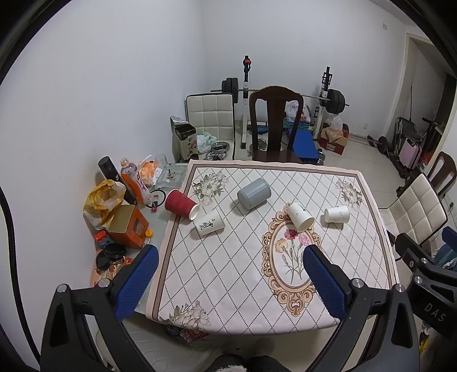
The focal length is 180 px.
Would pushing the red ribbed cup @ <178, 203> to the left, as seen from the camera, move it toward the grey cup @ <257, 191>?
No
Starting your eye at the red ribbed cup @ <178, 203> in the image and moving it to the white paper cup @ <302, 219>, does your gaze move left or right?
Right
Which side of the photo is the white paper cup @ <302, 219> not on, left or right?
Left
